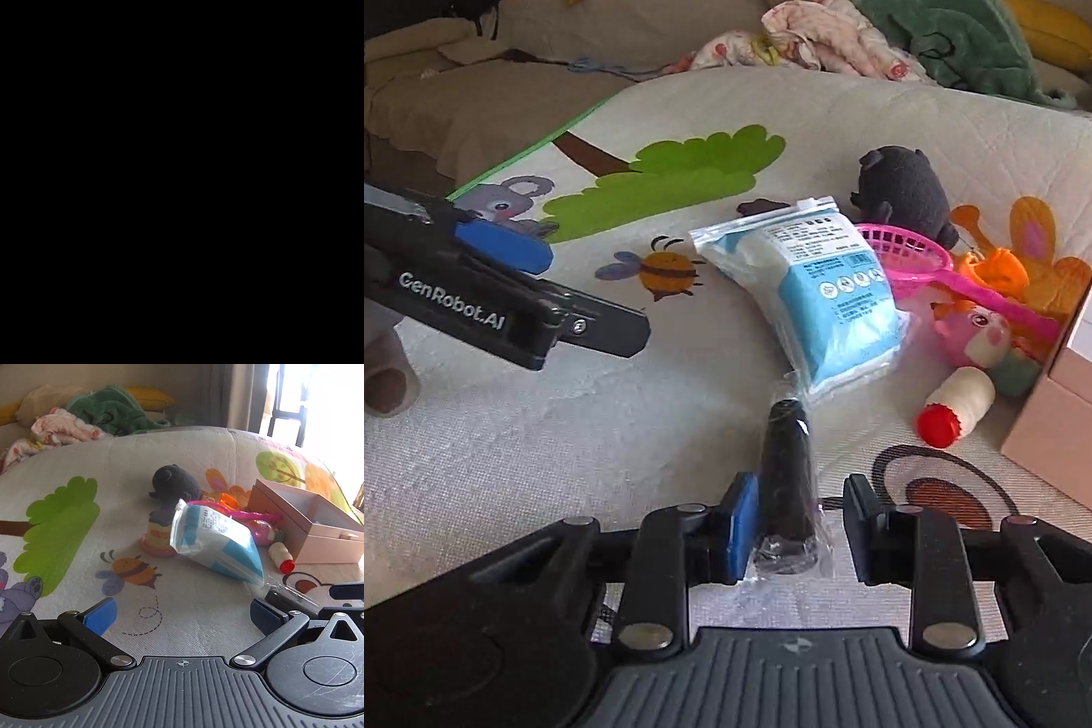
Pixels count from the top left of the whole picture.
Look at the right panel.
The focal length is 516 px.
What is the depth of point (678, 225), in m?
0.377
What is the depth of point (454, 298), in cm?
12.1
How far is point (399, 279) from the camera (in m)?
0.114
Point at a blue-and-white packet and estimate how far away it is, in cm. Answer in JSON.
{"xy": [833, 306], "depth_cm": 24.5}
